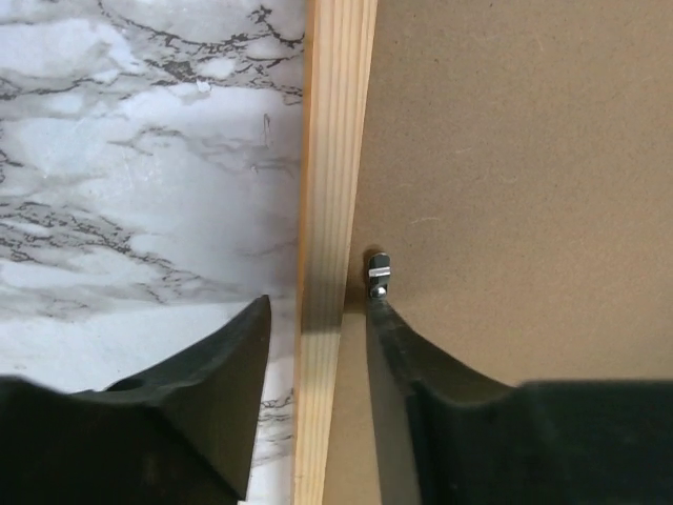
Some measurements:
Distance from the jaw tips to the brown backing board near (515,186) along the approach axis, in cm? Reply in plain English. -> Something like 2.9 cm.
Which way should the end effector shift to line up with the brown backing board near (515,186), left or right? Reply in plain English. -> From what I can see, right.
